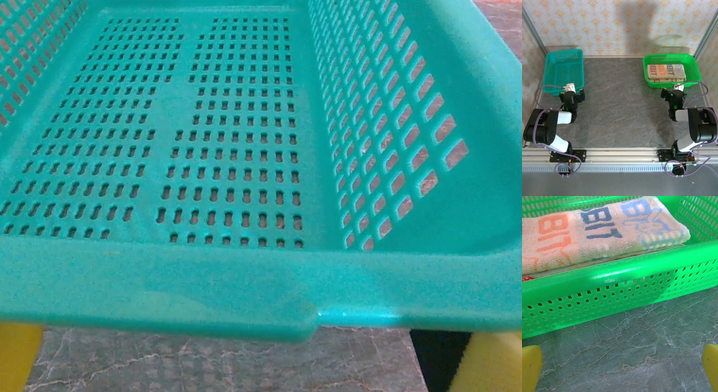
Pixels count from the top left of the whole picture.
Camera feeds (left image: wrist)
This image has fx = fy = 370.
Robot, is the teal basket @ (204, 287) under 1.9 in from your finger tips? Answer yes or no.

yes

